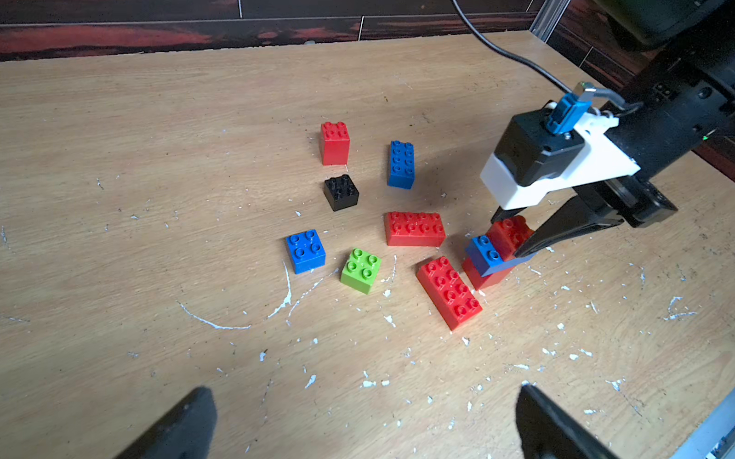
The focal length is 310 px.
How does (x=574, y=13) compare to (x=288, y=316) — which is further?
(x=574, y=13)

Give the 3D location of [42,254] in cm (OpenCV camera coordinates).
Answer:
(-29.8, 2.1, 27.2)

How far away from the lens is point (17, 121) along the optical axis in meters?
0.346

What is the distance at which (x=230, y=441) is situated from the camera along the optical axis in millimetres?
226

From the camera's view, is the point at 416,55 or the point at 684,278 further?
the point at 416,55

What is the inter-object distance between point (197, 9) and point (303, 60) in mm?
170

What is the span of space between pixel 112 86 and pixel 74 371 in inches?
14.10

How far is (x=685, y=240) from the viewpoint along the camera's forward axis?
0.453m

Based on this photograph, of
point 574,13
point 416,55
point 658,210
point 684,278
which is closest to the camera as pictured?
point 658,210

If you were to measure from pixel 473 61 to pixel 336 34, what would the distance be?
11.20 inches

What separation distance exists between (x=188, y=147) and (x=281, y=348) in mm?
263

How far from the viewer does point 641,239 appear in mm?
435

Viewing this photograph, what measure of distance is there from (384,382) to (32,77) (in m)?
0.566

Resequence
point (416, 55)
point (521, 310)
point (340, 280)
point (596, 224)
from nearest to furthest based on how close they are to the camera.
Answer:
point (596, 224) → point (340, 280) → point (521, 310) → point (416, 55)

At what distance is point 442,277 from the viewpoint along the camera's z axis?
1.029 feet

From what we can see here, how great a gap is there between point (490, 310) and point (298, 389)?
204 mm

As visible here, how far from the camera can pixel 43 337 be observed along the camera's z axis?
23.8cm

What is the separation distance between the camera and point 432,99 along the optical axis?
0.531 m

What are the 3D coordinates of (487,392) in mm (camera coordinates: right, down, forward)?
(107, 136, 283)

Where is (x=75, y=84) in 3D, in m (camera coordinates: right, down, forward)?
(-0.391, -0.182, 0.396)

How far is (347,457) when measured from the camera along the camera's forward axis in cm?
23.6

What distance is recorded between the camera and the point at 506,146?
0.181m
